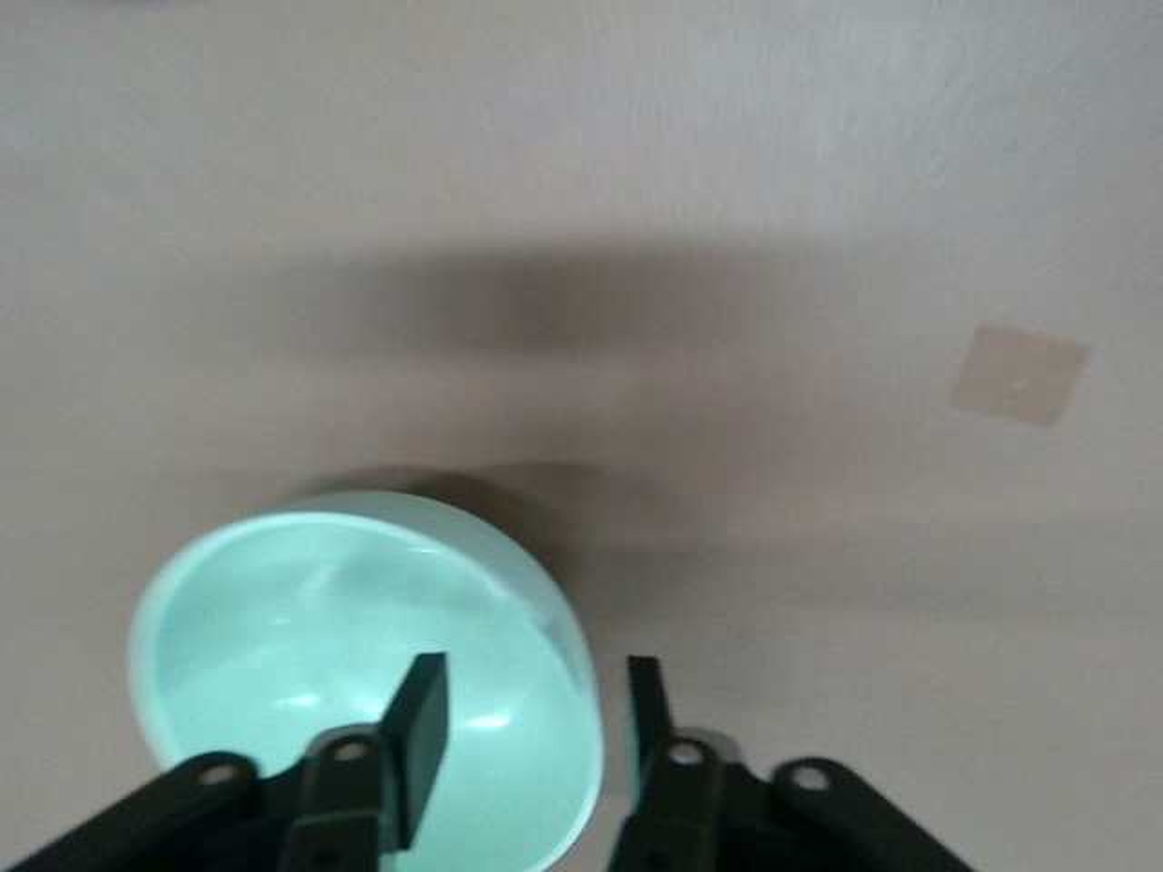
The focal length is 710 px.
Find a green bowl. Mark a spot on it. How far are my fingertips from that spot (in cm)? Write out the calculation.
Where the fingertips would meet: at (539, 694), depth ~ 16.4 cm
Green bowl: at (280, 631), depth ~ 22.1 cm
Forward = object depth - fingertip depth = 22.1 - 16.4 = 5.7 cm
Right of the fingertips ~ -8.6 cm
Down from the fingertips ~ 0.1 cm
Straight-line distance = sqrt(forward**2 + right**2 + down**2) = sqrt(5.7**2 + (-8.6)**2 + 0.1**2) = 10.3 cm
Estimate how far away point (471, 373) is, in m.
0.207
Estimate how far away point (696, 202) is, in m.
0.183
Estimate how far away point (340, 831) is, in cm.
9.1
